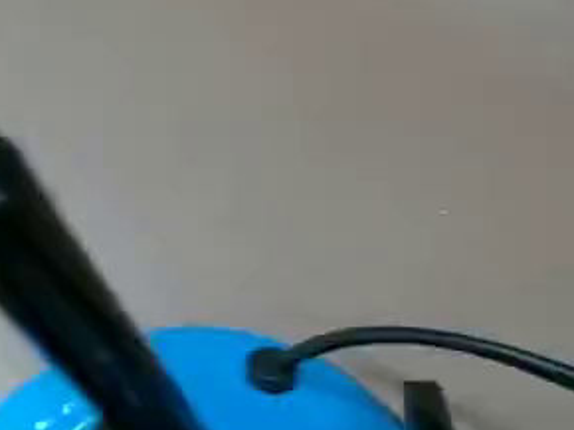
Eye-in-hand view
The estimated depth of the spot at (230, 405) from the camera is 179 millimetres.
The vector from the spot at (444, 68) to the spot at (206, 56) has a length of 81 millimetres.
Relative to the camera, the spot at (351, 399) sits at a depth of 183 millimetres.
